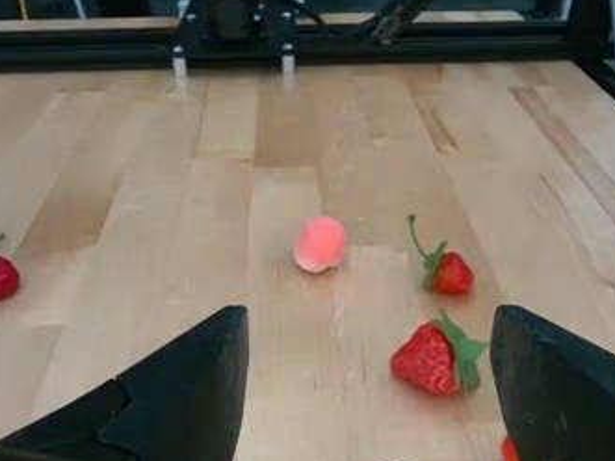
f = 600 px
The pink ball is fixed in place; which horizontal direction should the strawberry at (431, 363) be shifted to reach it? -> Left
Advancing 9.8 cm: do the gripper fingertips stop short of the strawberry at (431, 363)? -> Yes
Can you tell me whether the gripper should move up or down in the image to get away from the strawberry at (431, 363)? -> Up
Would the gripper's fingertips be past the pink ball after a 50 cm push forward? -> Yes
